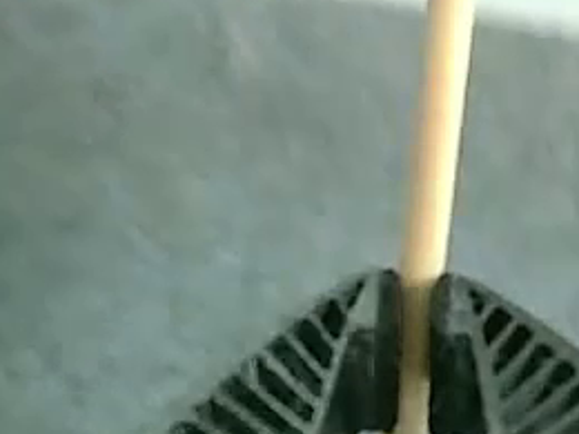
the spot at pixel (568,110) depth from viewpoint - 44.0 centimetres.
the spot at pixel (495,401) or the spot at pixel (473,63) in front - The spot at pixel (495,401).
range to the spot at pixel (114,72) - 44.8 centimetres.
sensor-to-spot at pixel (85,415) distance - 38.0 centimetres.
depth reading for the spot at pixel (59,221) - 41.5 centimetres.
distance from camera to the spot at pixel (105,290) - 40.1 centimetres.
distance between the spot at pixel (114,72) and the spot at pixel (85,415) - 14.7 centimetres.
